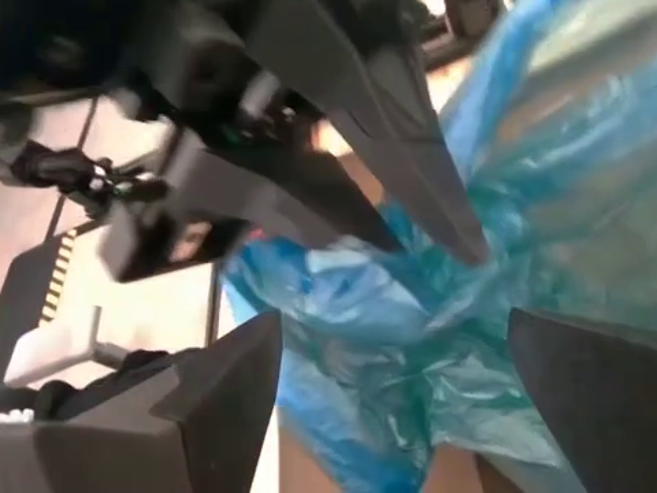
Q: Quick sanity check: the surface at (204,81) more than 10 cm out from the camera?
A. No B. Yes
A: B
Q: At what distance from the camera does the surface at (352,196) appear?
A. 8 cm B. 14 cm
A: B
Q: Is the surface at (256,321) further away from the camera than the surface at (256,145)?
A. No B. Yes
A: A
Q: Estimate the true distance between the surface at (256,321) and the surface at (336,178).
A. 6 cm B. 2 cm C. 3 cm
A: A
Q: In three-dimensional space, how far apart are the surface at (204,81) and the surface at (238,122)? No need to be exact.
A: 2 cm
Q: Tell me the depth offset from the surface at (37,34) to the surface at (336,178).
A. 4 cm B. 7 cm C. 2 cm D. 3 cm
A: A
